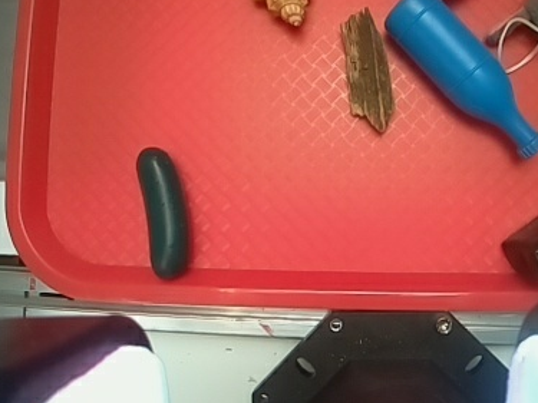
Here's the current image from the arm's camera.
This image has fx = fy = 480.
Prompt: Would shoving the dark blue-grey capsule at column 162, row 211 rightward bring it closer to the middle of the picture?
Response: yes

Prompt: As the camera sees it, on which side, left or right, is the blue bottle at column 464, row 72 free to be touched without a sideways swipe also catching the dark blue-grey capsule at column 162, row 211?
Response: right

